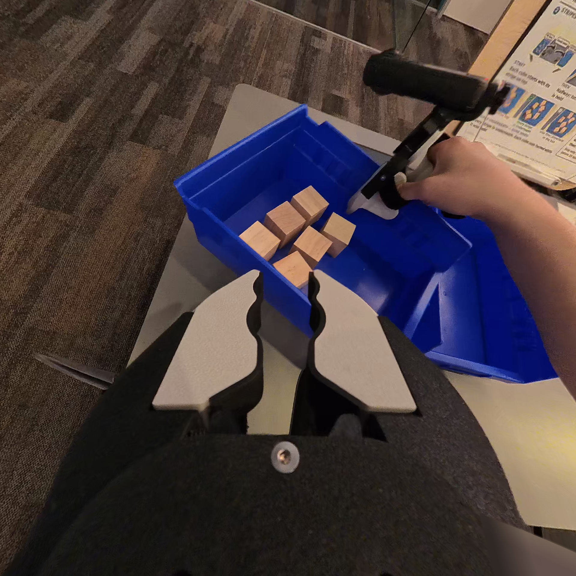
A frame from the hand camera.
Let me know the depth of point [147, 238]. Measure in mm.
~1114 millimeters
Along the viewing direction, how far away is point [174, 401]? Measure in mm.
~63 millimeters
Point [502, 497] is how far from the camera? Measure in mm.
~48 millimeters
